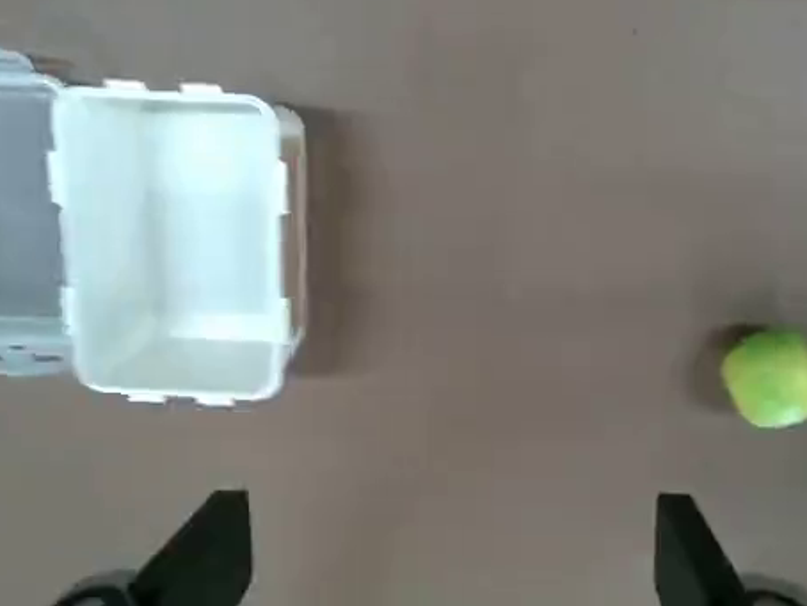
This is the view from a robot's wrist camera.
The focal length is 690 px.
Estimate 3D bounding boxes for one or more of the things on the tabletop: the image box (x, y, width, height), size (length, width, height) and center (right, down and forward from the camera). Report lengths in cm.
- white plastic container: [48, 82, 256, 323]; [22.4, 16.2, 10.3]; [-15.4, -4.9, 55.1] cm

